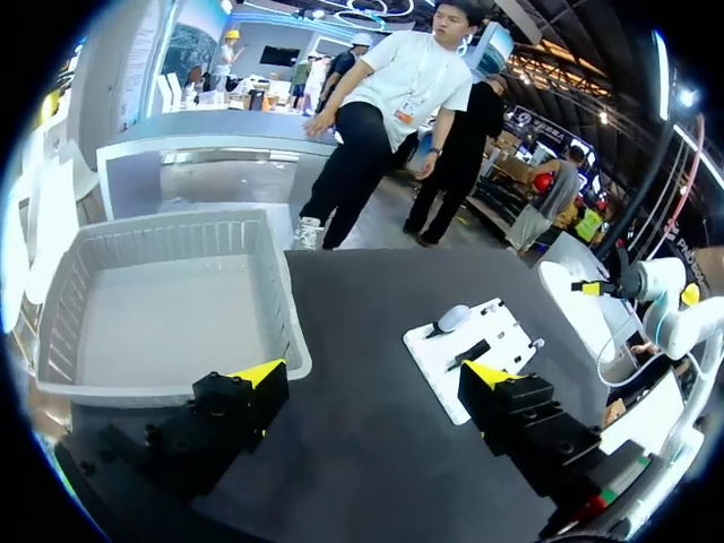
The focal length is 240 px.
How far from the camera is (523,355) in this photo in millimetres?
387

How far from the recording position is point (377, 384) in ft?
0.853

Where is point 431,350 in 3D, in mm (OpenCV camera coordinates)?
(84, 105, 322)

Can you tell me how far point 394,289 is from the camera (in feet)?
1.290

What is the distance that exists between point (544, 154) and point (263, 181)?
4.913 m

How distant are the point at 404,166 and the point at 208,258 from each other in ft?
9.970

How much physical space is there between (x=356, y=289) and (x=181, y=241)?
0.276 metres

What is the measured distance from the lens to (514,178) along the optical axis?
266.9 centimetres

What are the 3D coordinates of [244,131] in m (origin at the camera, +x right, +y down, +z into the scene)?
(-0.519, -0.590, 0.734)

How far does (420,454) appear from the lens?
0.209 meters

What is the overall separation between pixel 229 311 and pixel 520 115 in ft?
21.477

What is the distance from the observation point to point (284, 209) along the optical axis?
151.6cm

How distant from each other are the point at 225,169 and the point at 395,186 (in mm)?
1962

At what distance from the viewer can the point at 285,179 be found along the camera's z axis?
205.1cm

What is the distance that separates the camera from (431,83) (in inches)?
26.74

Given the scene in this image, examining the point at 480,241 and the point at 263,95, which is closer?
the point at 480,241

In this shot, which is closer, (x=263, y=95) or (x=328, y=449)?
(x=328, y=449)

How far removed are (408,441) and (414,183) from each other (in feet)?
10.773

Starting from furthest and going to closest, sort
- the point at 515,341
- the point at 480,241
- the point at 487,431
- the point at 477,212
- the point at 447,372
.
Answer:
1. the point at 477,212
2. the point at 480,241
3. the point at 515,341
4. the point at 447,372
5. the point at 487,431

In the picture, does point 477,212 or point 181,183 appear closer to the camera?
point 181,183

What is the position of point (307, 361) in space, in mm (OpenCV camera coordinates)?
(-53, 69, 180)

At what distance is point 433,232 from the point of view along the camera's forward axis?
1807mm

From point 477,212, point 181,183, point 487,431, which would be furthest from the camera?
point 477,212
